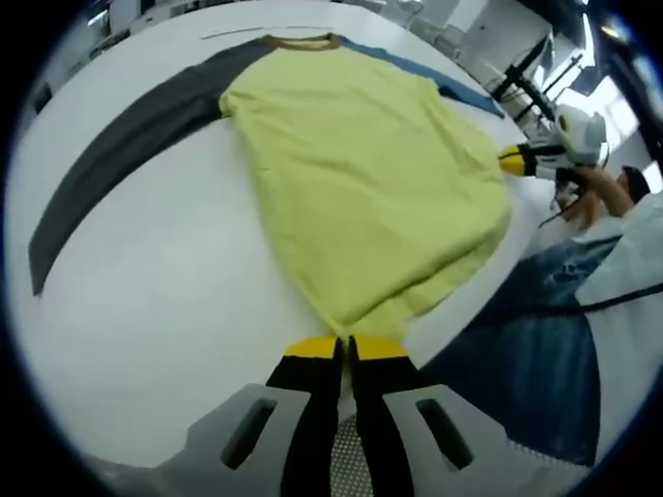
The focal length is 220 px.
How do point <208, 127> and point <180, 383> compare, which is closer to the camera?
A) point <208, 127>
B) point <180, 383>
B) point <180, 383>
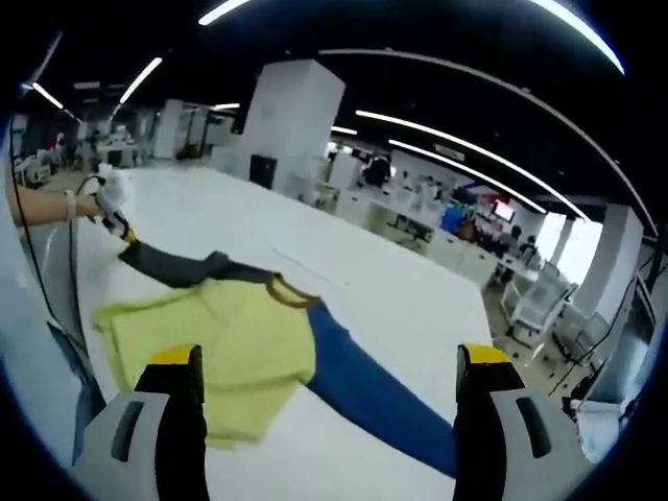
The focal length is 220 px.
How do point <314, 134> and the blue sleeve near <365, 386> compare, which is closer to the camera?
A) point <314, 134>
B) the blue sleeve near <365, 386>
B) the blue sleeve near <365, 386>
